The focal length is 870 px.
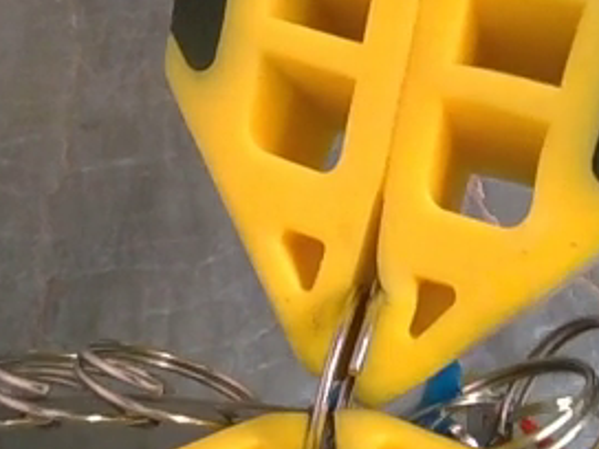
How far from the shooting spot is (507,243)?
83mm

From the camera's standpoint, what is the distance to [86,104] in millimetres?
337

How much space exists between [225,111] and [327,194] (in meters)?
0.01

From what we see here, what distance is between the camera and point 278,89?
0.311 feet

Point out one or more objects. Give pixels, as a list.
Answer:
- blue tag (434,386)

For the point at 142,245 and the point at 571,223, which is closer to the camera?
the point at 571,223

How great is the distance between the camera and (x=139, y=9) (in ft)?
1.20

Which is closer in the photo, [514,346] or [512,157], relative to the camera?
[512,157]

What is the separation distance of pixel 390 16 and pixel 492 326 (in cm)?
3.2

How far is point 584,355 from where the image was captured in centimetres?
28.7

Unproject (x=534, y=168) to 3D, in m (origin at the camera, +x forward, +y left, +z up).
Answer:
(0.092, -0.025, 0.006)

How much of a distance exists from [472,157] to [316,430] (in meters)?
0.03

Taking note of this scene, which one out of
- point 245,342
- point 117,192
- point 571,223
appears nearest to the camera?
point 571,223

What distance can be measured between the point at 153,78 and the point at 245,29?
26.4cm

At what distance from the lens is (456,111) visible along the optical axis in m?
0.08

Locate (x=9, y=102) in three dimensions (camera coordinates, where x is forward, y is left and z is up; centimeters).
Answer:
(33.7, 11.3, 4.8)

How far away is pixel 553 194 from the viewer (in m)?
0.08

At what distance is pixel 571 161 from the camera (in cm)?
7.9
